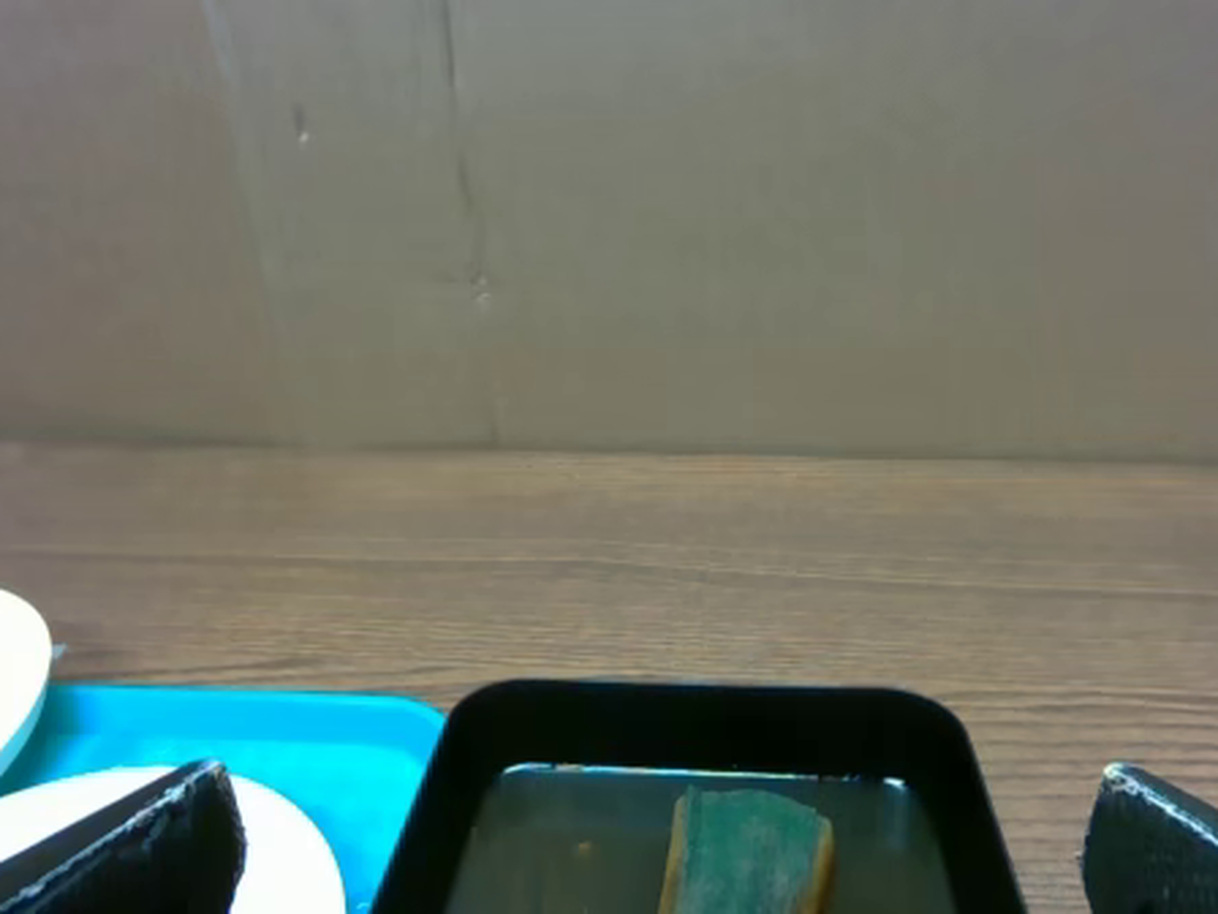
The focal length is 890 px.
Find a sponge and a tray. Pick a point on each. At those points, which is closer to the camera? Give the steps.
Sponge: pixel (754, 841), depth: about 28.5 cm
Tray: pixel (330, 746), depth: about 37.0 cm
Compare the depths: 28.5 < 37.0
Closer: sponge
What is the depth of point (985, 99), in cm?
51.5
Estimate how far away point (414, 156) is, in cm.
56.0
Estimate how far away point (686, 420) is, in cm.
62.9
